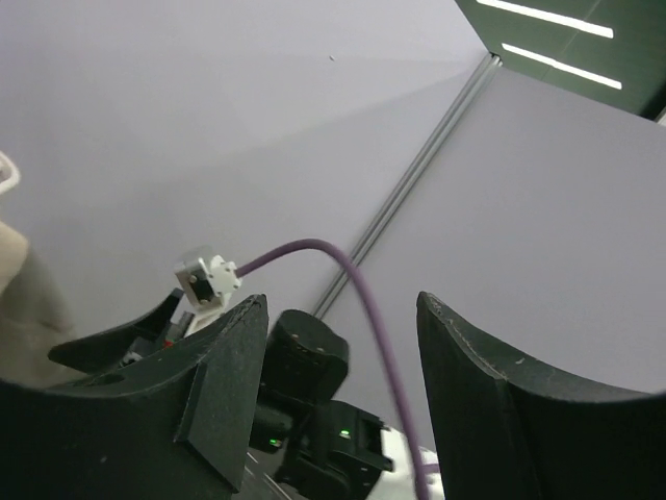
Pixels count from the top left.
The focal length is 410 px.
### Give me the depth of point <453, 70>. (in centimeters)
89.3 cm

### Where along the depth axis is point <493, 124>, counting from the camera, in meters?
0.929 m

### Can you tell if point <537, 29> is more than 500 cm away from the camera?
nope

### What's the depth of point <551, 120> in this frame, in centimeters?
85.1 cm

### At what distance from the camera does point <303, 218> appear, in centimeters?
90.5 cm

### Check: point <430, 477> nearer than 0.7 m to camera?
yep

